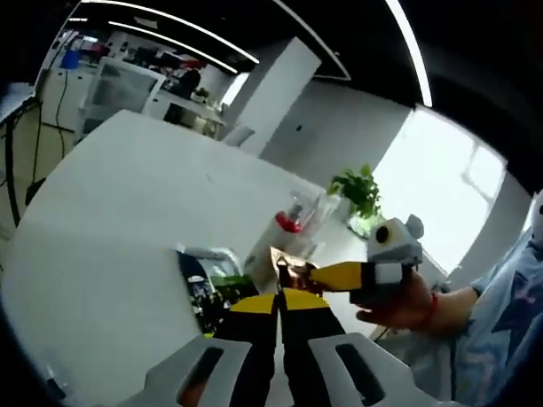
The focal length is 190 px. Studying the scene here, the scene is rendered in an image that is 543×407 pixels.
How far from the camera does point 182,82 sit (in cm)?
300.3

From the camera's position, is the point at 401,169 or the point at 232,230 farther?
the point at 401,169

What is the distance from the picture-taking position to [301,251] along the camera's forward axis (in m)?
0.264

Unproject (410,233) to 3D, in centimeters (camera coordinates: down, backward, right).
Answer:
(3.9, -19.5, 18.1)

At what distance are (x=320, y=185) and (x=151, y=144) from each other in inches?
104.20

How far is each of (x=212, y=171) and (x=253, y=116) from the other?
2432 mm

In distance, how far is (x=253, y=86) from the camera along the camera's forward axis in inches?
100.24

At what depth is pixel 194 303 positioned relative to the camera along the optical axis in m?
0.206

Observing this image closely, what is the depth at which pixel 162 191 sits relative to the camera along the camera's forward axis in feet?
1.215

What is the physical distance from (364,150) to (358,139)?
0.211m

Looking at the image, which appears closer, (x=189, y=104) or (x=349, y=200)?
(x=349, y=200)

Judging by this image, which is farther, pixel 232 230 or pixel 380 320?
pixel 232 230

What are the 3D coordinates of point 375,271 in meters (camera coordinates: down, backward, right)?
(0.065, -0.151, 0.099)

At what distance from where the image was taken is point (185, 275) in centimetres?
23.5

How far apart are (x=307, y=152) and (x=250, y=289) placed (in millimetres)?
3150

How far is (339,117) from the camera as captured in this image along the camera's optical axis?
2851mm

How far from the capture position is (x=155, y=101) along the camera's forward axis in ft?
5.364

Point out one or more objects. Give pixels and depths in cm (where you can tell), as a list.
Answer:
- white desk (105, 223)
- dark green sachet (207, 289): 23.6 cm
- pump bottle (282, 233): 27.0 cm
- gold-brown sachet (291, 268): 14.8 cm
